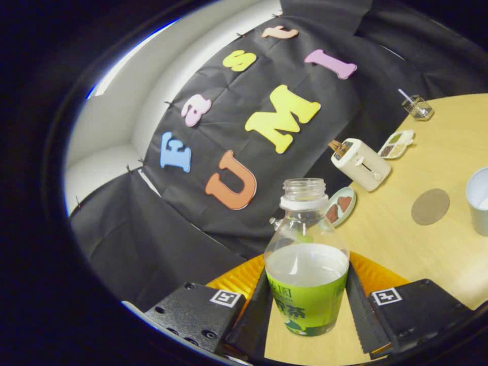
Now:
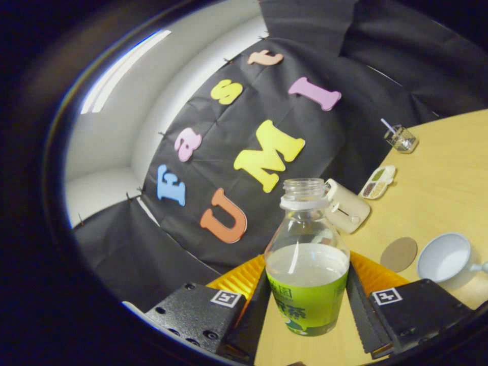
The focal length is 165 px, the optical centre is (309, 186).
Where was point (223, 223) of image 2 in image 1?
[231, 188]
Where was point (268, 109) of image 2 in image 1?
[283, 75]
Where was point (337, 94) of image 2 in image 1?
[353, 66]
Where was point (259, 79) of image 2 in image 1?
[274, 50]
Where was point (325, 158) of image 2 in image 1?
[341, 121]
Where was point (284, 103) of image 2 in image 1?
[299, 70]
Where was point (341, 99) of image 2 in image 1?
[357, 70]
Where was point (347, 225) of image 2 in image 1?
[369, 182]
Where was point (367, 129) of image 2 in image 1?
[382, 99]
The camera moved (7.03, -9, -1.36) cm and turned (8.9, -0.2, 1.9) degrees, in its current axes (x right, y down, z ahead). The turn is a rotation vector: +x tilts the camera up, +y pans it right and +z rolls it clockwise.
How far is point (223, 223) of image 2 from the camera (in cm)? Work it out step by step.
In image 1: (231, 188)
Lens distortion: too large to triangulate
Estimated depth ≈ 84.1 cm
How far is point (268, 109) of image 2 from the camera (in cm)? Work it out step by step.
In image 1: (283, 75)
Lens distortion: too large to triangulate
Estimated depth ≈ 80.8 cm
